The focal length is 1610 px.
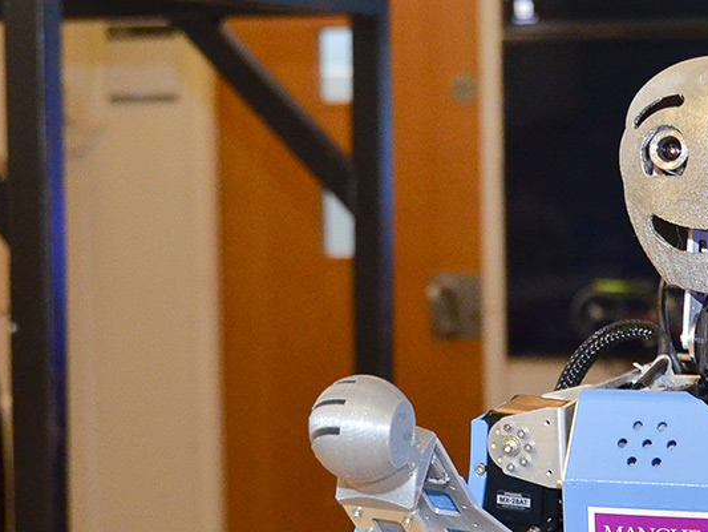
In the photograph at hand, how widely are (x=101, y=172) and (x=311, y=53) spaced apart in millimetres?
607

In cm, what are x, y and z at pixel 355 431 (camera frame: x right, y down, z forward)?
(0, 12, 116)

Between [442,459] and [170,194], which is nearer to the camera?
[442,459]

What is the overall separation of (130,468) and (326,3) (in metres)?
2.12

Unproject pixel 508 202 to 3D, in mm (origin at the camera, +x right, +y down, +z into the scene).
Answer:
(303, -124, 3161)

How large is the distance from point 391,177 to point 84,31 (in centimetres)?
174

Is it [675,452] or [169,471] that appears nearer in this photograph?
[675,452]

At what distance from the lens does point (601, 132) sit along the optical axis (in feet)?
9.91

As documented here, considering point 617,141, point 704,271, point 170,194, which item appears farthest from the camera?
point 170,194

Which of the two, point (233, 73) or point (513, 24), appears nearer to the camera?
point (233, 73)

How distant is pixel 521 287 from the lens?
319cm

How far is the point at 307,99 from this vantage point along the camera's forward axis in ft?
11.3

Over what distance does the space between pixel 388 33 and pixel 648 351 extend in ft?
4.21

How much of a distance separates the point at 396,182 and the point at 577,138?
0.43m

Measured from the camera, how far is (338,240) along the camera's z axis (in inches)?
135

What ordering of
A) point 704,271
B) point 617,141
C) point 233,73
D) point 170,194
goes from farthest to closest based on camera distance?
point 170,194 > point 617,141 > point 233,73 > point 704,271

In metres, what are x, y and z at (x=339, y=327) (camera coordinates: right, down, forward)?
(-0.03, 0.13, 3.46)

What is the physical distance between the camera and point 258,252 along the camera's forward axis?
3.54 meters

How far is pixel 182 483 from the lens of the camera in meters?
3.69

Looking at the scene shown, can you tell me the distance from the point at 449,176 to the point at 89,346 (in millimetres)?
999

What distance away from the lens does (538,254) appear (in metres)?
3.15

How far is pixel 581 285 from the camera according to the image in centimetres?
312

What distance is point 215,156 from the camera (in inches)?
140
